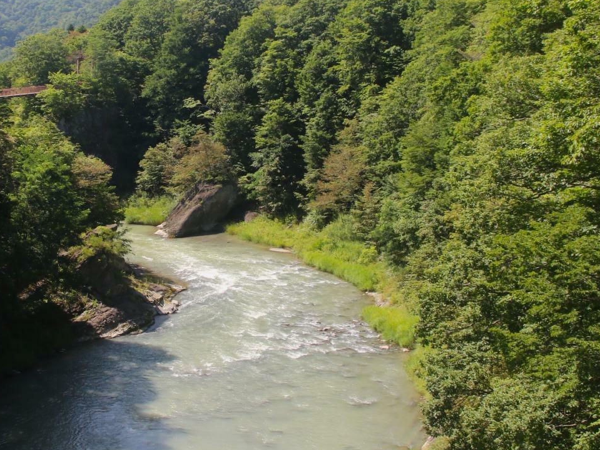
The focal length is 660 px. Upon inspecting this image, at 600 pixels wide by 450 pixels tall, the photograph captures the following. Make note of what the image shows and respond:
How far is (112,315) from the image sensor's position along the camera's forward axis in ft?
97.0

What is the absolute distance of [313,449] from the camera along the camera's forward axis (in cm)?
2012

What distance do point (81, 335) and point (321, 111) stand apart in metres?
30.2

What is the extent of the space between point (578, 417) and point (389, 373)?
1391 centimetres

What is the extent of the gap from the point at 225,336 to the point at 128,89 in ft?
146

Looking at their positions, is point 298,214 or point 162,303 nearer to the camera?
point 162,303

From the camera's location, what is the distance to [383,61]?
5347 cm

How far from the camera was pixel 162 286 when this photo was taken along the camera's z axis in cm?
3461

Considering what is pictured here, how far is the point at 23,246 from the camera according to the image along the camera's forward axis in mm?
25318

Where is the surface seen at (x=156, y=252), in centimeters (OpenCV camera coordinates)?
(-984, 187, 4417)

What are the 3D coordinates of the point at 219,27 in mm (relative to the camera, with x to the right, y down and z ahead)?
(-9019, -21974, 72080)

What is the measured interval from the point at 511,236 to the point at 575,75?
13.3 feet

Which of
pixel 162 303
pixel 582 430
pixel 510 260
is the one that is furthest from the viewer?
pixel 162 303

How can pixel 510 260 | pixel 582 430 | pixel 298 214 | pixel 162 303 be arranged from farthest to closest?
pixel 298 214
pixel 162 303
pixel 510 260
pixel 582 430

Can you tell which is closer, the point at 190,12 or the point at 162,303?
the point at 162,303

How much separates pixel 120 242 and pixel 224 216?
21.5 metres

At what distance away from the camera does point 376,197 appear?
4048cm

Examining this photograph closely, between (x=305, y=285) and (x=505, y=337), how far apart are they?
978 inches

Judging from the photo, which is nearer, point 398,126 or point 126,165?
point 398,126

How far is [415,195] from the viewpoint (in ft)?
106

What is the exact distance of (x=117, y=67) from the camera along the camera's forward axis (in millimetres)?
65839

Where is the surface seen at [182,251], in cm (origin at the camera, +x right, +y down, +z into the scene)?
(-820, 185, 4518)

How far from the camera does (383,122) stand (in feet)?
138
